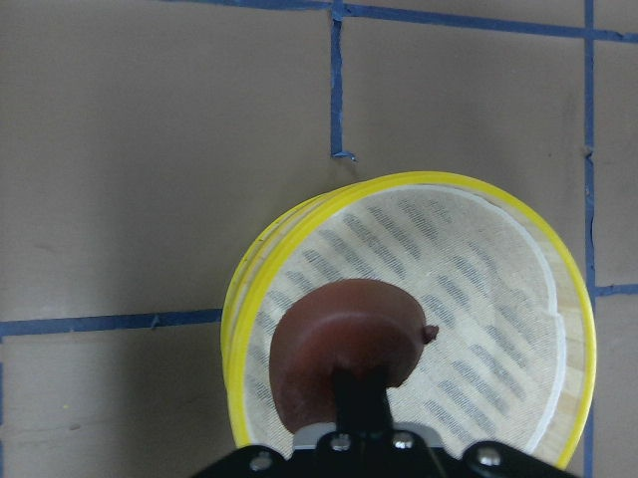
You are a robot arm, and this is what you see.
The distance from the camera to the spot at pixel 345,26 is thirty-seven centimetres.
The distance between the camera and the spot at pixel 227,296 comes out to thirty-four centimetres.
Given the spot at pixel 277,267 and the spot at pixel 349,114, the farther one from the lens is the spot at pixel 349,114.
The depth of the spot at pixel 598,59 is forty-three centimetres.
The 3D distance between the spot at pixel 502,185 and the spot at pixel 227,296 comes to twenty-six centimetres.
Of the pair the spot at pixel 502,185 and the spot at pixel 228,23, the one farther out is the spot at pixel 502,185.
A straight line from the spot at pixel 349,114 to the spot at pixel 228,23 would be eleven centimetres long.
